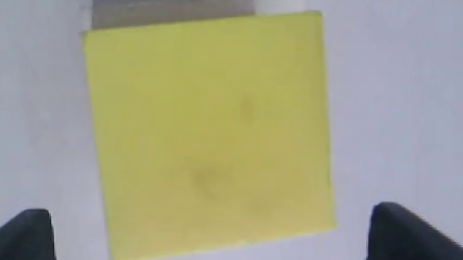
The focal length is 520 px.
The distance from the fingertips to the yellow cube near column 211, row 108 is 3cm.
